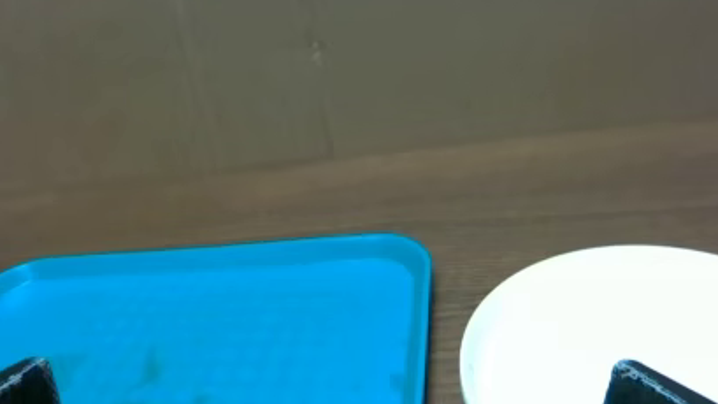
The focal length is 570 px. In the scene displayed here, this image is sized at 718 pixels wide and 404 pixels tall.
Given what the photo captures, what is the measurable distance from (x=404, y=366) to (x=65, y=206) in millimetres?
525

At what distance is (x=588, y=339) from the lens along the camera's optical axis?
1.104ft

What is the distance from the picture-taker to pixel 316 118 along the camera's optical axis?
2.090ft

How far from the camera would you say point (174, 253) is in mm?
498

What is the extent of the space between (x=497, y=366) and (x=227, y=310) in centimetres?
21.1

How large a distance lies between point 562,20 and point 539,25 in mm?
21

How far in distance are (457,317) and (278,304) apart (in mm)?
132

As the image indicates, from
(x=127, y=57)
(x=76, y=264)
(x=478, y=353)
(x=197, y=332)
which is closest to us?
(x=478, y=353)

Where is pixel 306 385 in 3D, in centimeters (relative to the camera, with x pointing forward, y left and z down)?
(34.5, 3.2, 11.1)

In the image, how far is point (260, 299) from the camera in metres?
0.43

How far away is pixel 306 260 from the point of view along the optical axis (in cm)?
46.6

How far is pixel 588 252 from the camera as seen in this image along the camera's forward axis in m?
0.36

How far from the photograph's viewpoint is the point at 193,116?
2.165 feet

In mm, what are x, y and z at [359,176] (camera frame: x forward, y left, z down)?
(599, 1, -27)

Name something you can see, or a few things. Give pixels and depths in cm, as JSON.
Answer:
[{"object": "plate", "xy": [667, 346], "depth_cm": 32.1}, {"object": "tray", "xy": [211, 331], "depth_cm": 41.0}]

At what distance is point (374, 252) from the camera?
0.45 m

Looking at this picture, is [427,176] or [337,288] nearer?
[337,288]

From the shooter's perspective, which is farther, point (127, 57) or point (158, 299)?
point (127, 57)
